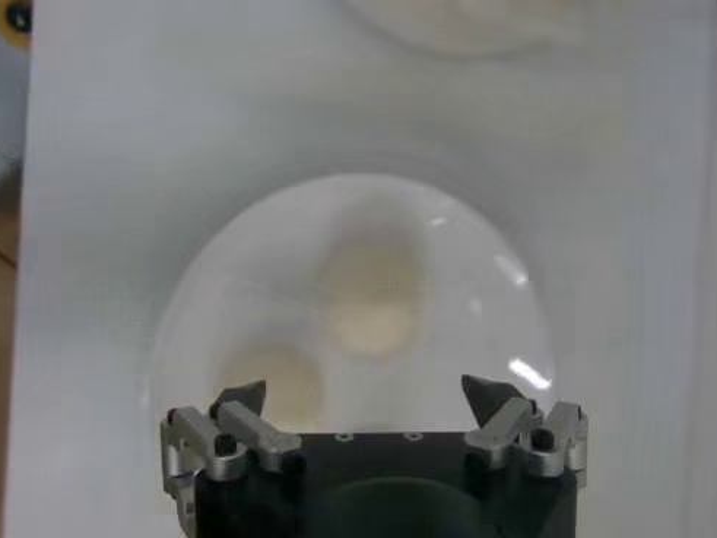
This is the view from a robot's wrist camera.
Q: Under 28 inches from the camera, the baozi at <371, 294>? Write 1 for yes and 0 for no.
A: 1
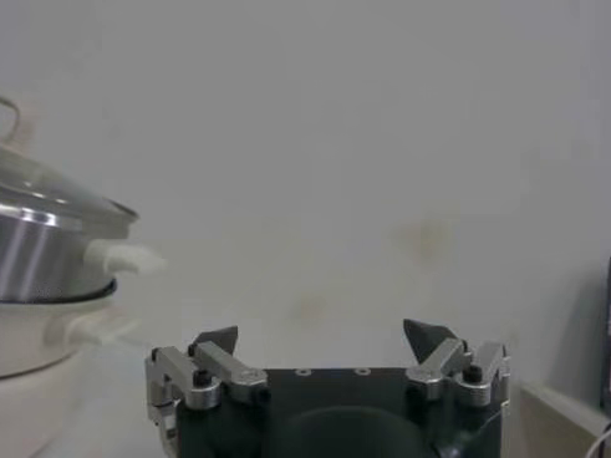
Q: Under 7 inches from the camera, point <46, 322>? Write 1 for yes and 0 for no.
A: 0
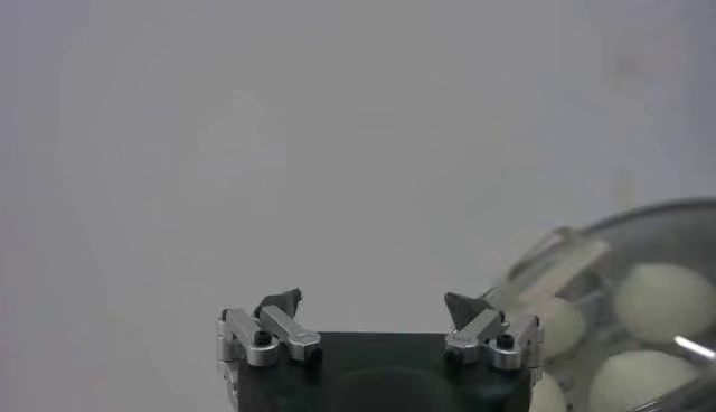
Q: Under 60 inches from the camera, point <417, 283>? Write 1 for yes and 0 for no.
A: 1
